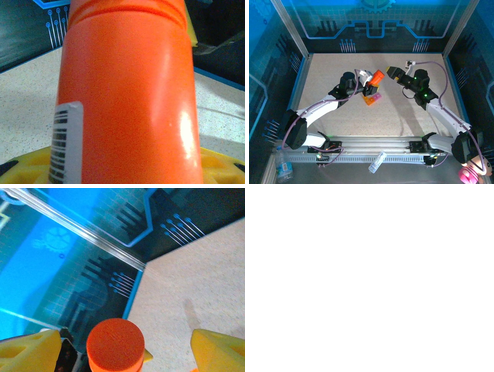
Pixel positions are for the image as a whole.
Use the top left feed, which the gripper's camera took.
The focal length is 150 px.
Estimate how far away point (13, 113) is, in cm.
35.6
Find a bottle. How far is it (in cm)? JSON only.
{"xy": [130, 96], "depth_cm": 4.7}
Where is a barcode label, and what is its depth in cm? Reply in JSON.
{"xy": [65, 145], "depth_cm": 5.0}
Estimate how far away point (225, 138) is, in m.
0.381
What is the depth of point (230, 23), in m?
0.127
